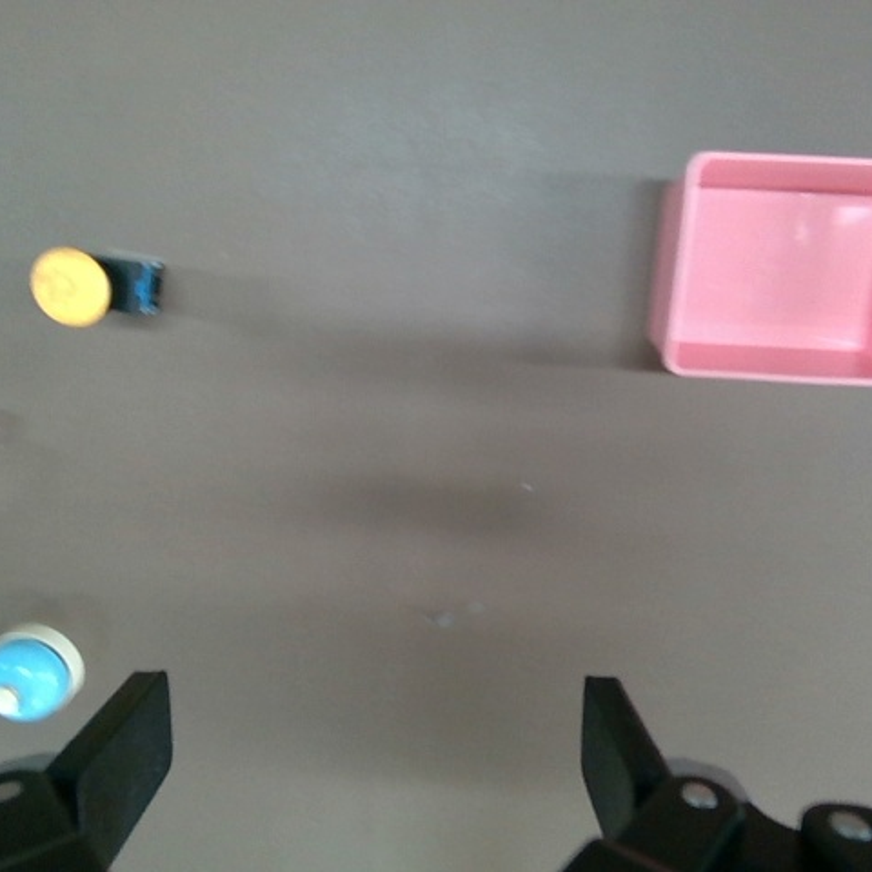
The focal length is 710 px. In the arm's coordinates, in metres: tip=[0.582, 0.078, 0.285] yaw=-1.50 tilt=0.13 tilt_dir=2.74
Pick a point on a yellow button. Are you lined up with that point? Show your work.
Yellow button: pixel (68, 280)
Spot straight below the gripper: (434, 429)
Gap right in the image ≈ -0.182 m
Gap up in the image ≈ 0.096 m
Image right, in the arm's axes = (cos(yaw), sin(yaw)) = (cos(-1.50), sin(-1.50)) = (0.071, -0.997)
Image up, in the arm's axes = (-sin(yaw), cos(yaw)) = (0.997, 0.071)
Move = gap right × image right + gap up × image up = -0.182 × (0.071, -0.997) + 0.096 × (0.997, 0.071) = (0.083, 0.188) m
New position = tip + move = (0.582, 0.078) + (0.083, 0.188) = (0.665, 0.266) m
Distance to move = √(0.083² + 0.188²) = 0.206 m
Lined up (within 0.02 m)? 0.206 ≥ 0.02, so no
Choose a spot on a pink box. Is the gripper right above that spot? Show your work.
Pink box: pixel (827, 271)
Spot straight below the gripper: (434, 429)
Gap right in the image ≈ 0.233 m
Gap up in the image ≈ 0.095 m
Image right, in the arm's axes = (cos(yaw), sin(yaw)) = (cos(-1.50), sin(-1.50)) = (0.071, -0.997)
Image up, in the arm's axes = (-sin(yaw), cos(yaw)) = (0.997, 0.071)
Move = gap right × image right + gap up × image up = 0.233 × (0.071, -0.997) + 0.095 × (0.997, 0.071) = (0.111, -0.226) m
New position = tip + move = (0.582, 0.078) + (0.111, -0.226) = (0.693, -0.148) m
Distance to move = √(0.111² + (-0.226)²) = 0.252 m
Lined up (within 0.02 m)? 0.252 ≥ 0.02, so no
